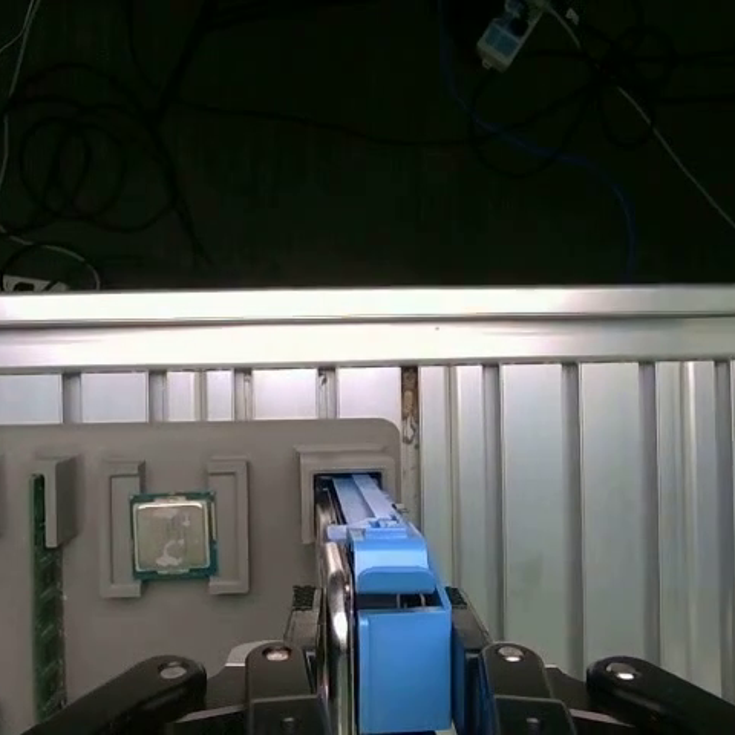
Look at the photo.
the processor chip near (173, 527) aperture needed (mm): 34
